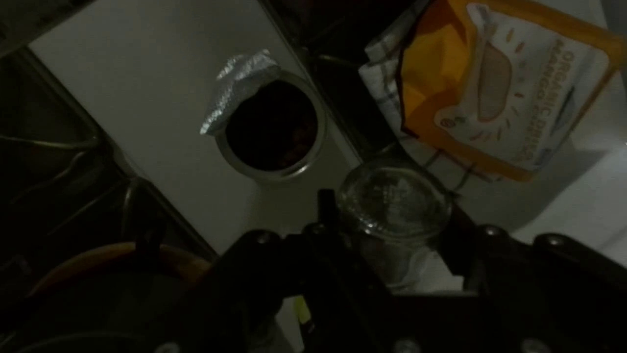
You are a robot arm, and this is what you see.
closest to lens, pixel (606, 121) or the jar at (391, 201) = jar at (391, 201)
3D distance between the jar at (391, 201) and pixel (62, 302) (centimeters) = 23.2
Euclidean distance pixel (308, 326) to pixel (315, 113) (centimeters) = 19.2
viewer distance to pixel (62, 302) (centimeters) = 24.1
